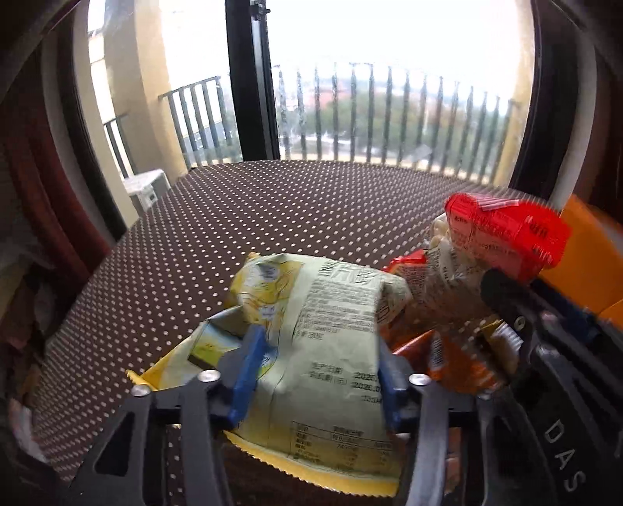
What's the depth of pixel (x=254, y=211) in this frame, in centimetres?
Roughly 31.6 cm.

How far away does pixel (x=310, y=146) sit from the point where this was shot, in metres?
0.576 m from the camera.

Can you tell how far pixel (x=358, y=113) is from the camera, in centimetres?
I'd estimate 49.5 cm.

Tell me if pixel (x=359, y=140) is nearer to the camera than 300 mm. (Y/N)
N

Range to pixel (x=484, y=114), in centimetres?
Roughly 40.7 cm from the viewpoint.

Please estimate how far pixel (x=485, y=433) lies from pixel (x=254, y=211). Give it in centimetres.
Roughly 32.8 cm in a straight line.

